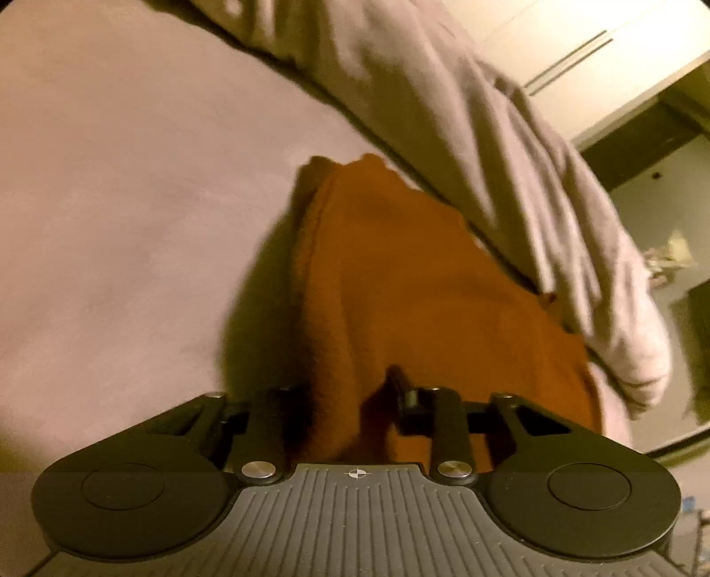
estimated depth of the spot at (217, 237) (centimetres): 16
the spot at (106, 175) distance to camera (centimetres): 13
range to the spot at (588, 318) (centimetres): 41
